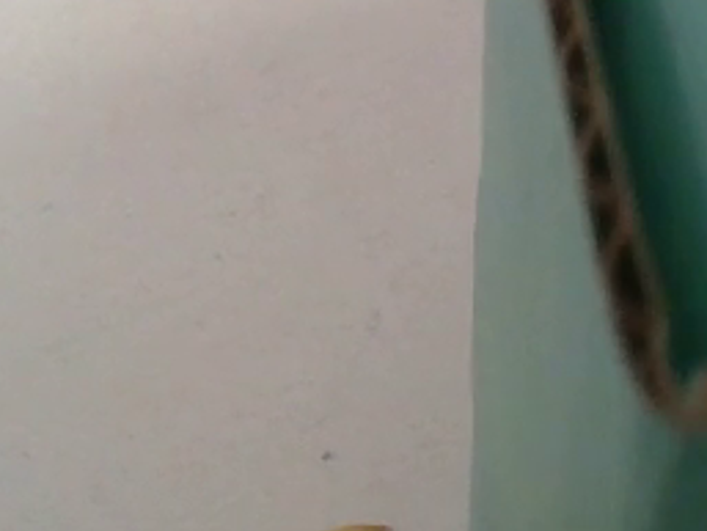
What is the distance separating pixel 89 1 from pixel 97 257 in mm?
48

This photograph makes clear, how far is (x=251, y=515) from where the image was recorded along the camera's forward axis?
0.429 ft

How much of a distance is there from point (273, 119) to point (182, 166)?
0.049ft

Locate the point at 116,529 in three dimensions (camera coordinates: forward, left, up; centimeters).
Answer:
(13.1, 2.7, -3.0)

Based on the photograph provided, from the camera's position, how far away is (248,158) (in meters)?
0.157

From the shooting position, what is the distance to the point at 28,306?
0.484ft

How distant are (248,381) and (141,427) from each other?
0.014m

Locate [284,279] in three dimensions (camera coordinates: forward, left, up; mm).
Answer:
(147, 9, -2)

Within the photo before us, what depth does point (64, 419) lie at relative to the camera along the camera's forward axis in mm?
139

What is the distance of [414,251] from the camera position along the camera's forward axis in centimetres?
14.7

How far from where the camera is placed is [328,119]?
16.0 centimetres

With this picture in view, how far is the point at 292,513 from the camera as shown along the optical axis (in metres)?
0.130

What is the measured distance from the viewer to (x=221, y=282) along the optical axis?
0.482 feet

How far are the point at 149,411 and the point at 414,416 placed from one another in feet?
0.107

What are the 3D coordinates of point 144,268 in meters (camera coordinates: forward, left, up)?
(0.149, 0.027, 0.000)

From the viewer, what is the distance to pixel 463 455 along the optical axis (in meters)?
0.132

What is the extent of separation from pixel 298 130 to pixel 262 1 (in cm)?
2.7
